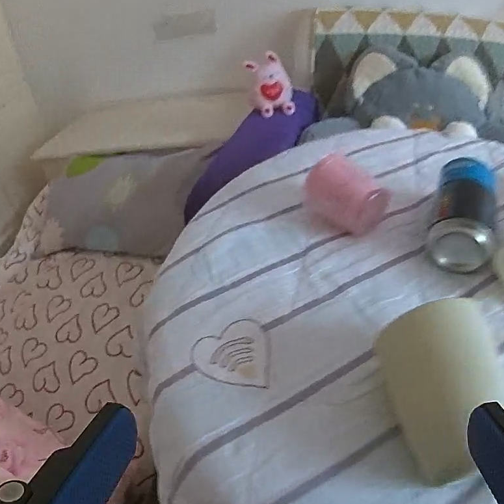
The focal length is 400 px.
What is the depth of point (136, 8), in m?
1.16
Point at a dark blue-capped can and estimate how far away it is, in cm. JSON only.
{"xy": [465, 214], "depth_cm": 32.3}
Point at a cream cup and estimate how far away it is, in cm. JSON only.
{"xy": [436, 384], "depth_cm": 22.6}
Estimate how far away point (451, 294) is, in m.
0.34
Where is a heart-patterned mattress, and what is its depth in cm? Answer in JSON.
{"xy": [49, 331], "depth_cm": 92.1}
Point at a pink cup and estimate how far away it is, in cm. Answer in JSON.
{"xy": [346, 192], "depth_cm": 36.9}
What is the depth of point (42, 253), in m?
1.13
